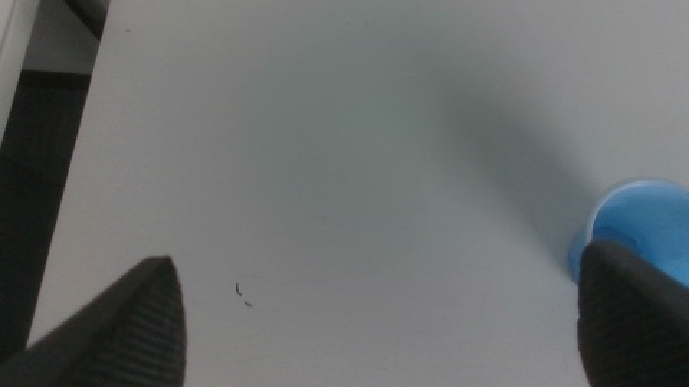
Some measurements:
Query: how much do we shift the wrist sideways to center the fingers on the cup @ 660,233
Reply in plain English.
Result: Maybe 6.3 inches to the right.
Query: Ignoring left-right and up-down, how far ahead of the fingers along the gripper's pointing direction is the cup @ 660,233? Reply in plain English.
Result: 8.4 inches forward.
